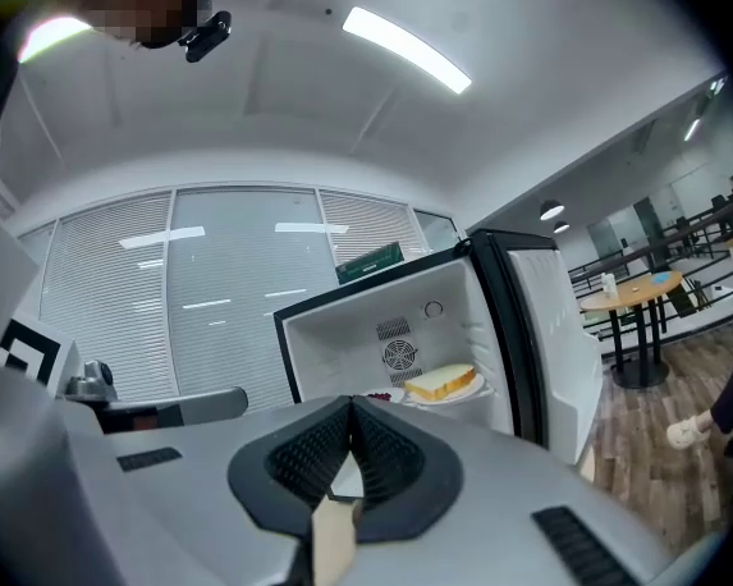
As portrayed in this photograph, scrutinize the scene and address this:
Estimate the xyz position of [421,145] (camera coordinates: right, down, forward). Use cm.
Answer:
(77.3, -203.2, 227.8)

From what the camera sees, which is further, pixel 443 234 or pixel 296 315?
pixel 443 234

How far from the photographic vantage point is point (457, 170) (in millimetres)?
2493

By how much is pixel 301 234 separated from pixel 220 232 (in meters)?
0.56

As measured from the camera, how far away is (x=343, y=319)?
0.49 m

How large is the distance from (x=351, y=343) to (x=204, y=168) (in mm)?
1777

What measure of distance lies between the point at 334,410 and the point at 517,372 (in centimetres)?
28.7

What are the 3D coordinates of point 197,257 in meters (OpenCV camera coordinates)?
(-1.032, -0.231, 0.941)

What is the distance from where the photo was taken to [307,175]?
1.57 metres

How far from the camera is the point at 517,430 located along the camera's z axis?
235 mm

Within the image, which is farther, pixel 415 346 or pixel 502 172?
pixel 502 172

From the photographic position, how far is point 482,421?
11.89 inches

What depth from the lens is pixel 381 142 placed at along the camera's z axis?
2.14 m

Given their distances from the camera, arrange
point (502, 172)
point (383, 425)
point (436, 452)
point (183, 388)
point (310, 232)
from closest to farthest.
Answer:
1. point (436, 452)
2. point (383, 425)
3. point (183, 388)
4. point (310, 232)
5. point (502, 172)

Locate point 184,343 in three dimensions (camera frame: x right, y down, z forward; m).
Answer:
(-0.984, 0.265, 0.778)

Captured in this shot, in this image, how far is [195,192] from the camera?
1025 mm

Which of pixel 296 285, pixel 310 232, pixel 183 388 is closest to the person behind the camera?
pixel 183 388

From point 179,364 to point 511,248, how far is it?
1.38 metres

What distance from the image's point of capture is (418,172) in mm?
2604

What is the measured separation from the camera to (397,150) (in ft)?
7.56

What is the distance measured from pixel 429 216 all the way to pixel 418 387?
2504 millimetres

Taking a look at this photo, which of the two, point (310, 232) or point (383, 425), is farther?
point (310, 232)

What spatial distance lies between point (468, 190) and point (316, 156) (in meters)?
2.10
